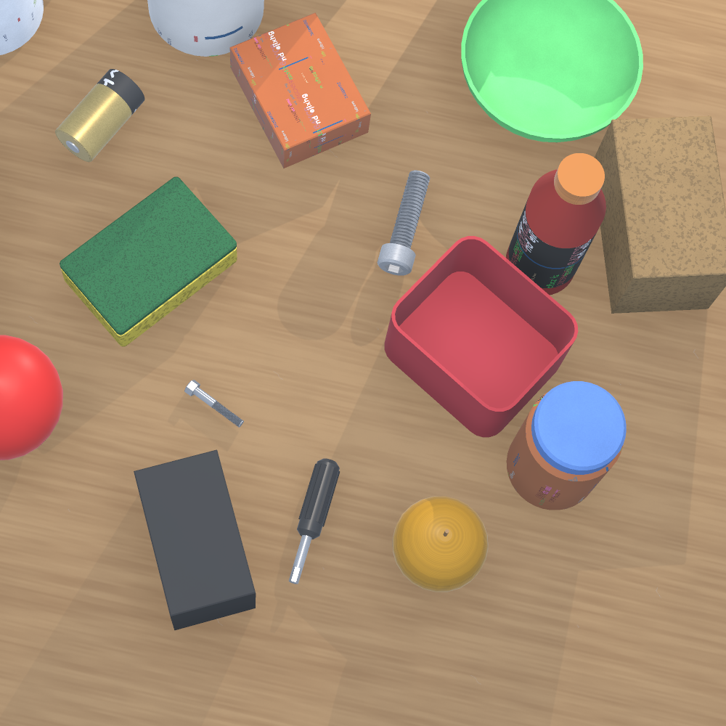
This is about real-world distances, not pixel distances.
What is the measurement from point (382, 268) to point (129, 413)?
0.204 m

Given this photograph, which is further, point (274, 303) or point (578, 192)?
point (274, 303)

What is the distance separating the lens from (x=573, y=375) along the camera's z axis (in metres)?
1.121

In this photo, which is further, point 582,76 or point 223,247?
point 582,76

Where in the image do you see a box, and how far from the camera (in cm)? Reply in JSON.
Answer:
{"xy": [195, 539], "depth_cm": 100.8}

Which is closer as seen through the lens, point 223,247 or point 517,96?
point 223,247

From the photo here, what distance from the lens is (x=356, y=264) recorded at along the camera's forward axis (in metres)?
1.136

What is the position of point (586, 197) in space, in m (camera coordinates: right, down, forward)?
(0.141, -0.104, 1.002)

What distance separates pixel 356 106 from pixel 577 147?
0.168 m

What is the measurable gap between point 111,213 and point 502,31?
1.049 feet

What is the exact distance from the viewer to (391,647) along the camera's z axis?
41.46 inches

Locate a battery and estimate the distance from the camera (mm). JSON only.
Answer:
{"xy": [100, 115], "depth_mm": 1125}

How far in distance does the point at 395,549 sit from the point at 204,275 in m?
0.233

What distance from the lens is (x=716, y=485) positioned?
1.103 m

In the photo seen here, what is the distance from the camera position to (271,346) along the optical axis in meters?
1.113

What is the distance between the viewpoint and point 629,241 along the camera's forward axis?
107.9 cm

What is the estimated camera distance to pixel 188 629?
1.048 metres

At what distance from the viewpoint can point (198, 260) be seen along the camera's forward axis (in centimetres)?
109.5

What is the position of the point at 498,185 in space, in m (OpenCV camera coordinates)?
(0.099, -0.129, 1.163)
